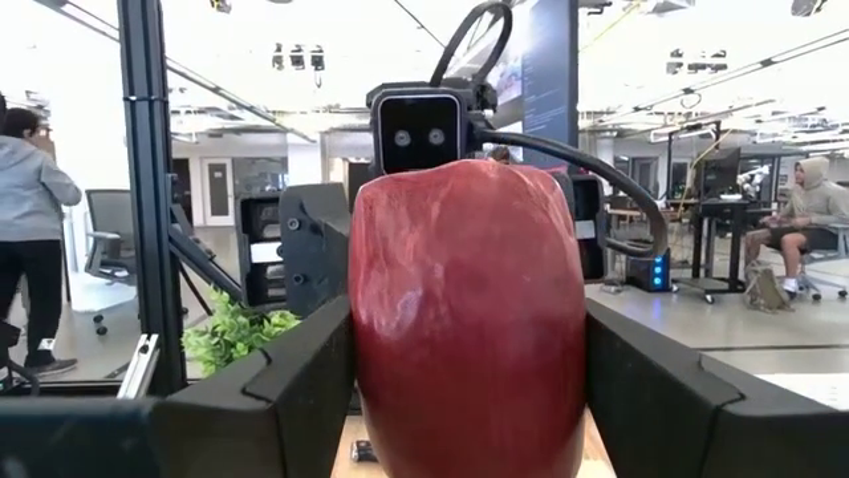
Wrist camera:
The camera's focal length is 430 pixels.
Q: Up or down in my own frame, to aim at the red fruit at x=467, y=279?
A: Nudge it up.
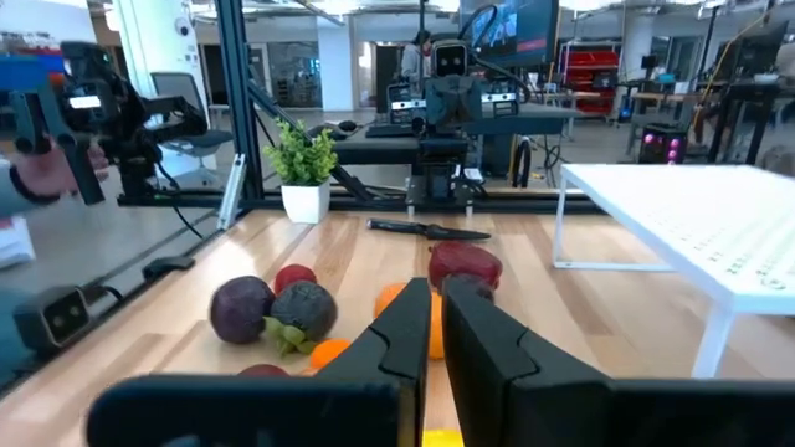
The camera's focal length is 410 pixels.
Q: Up or down in my own frame, to aim at the fruit at x=241, y=303?
A: Nudge it down.
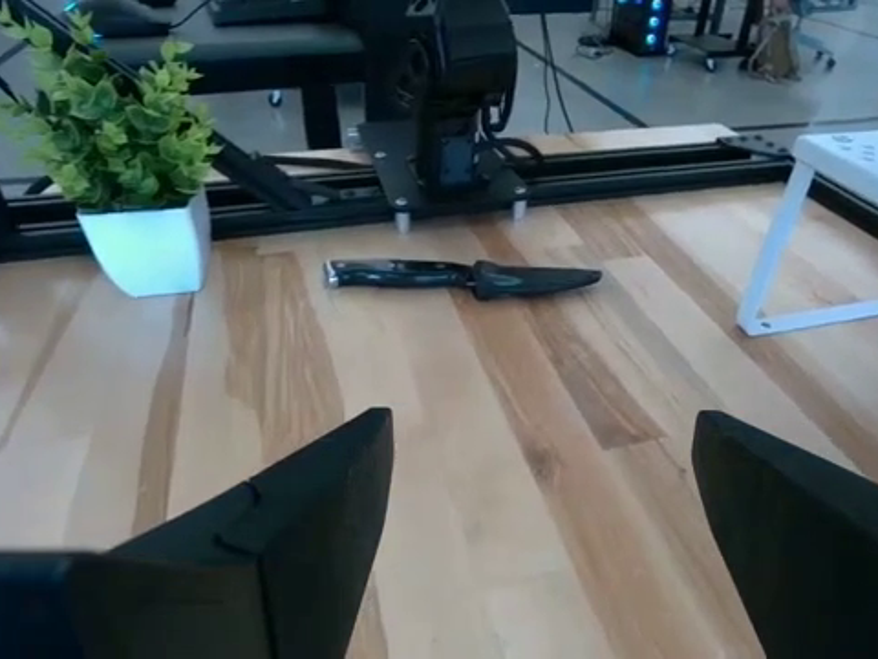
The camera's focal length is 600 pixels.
Q: Up or down in my own frame, to aim at the small potted green plant at x=116, y=129?
A: Nudge it up.
